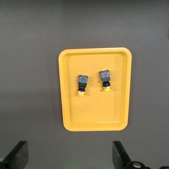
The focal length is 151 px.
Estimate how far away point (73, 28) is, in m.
0.55
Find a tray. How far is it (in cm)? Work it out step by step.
Pixel: (95, 112)
Edge pixels: (95, 48), (96, 130)
Apparent size = √((96 − 95)² + (130 − 48)²) = 82 px
Physical size ≈ 33.3 cm
Distance = focal length × physical size ÷ apparent size = 151 × 33.3 ÷ 82 = 61.3 cm
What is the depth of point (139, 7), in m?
0.52
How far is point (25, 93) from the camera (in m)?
0.63
